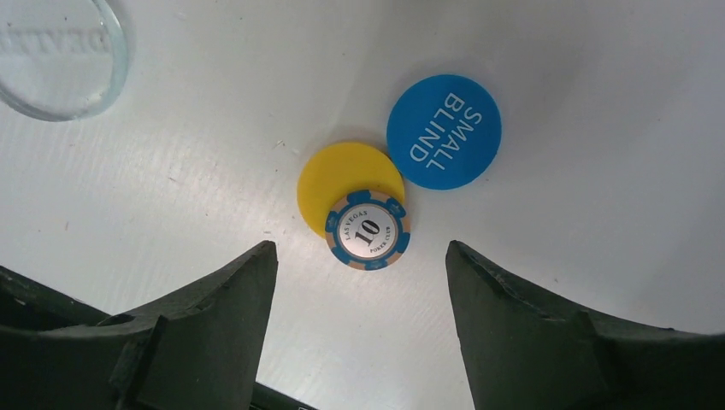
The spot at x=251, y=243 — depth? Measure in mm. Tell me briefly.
The spot at x=251, y=243 lies at roughly 185 mm from the camera.
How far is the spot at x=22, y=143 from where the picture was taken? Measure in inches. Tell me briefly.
The camera is separated from the spot at x=22, y=143 by 6.8 in.
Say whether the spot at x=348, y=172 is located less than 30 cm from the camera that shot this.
yep
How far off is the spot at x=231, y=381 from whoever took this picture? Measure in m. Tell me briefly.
The distance from the camera to the spot at x=231, y=381 is 0.097 m.
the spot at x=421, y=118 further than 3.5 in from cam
yep
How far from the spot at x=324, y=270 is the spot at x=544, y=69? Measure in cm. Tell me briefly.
Measured in 3D, the distance from the spot at x=544, y=69 to the spot at x=324, y=270 is 13.7 cm.
